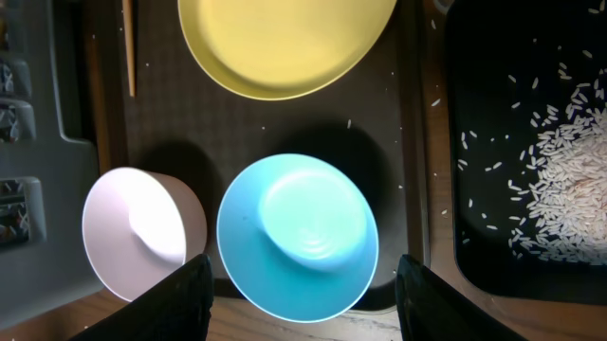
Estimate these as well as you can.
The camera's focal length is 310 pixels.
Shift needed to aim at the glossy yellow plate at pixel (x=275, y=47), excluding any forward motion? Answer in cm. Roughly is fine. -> 2 cm left, 6 cm up.
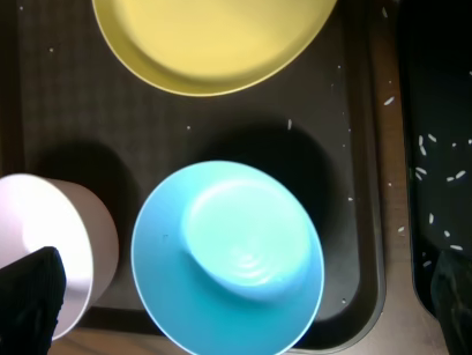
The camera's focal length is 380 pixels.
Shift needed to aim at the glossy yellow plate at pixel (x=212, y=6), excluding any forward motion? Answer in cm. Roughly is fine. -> 2 cm left, 5 cm up.
